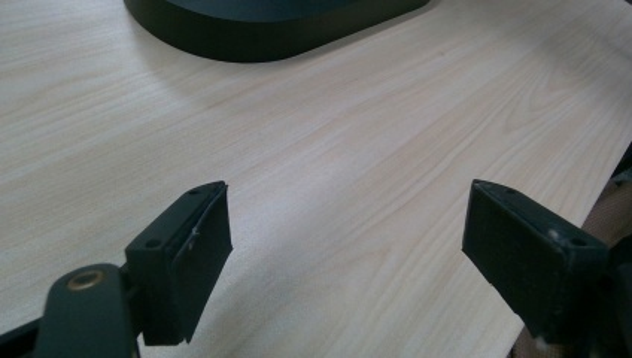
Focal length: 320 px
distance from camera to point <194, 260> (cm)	7.4
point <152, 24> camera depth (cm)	19.2
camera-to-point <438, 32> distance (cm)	27.7
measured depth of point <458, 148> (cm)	21.0
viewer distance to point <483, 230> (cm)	8.6
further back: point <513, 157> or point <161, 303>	point <513, 157>
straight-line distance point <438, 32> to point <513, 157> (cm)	13.0
